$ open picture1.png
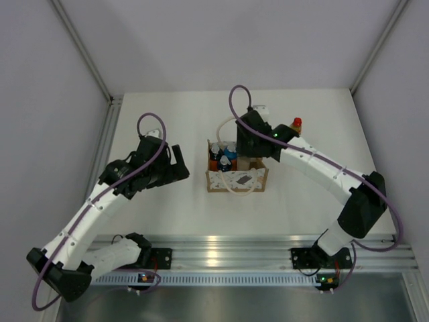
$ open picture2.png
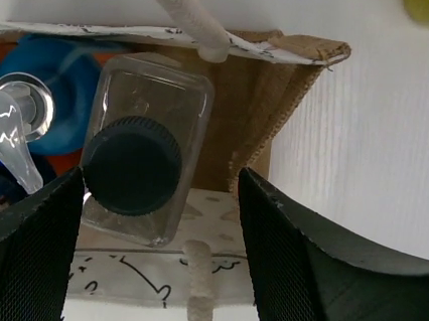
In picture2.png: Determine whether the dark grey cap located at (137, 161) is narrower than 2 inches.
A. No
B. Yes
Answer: B
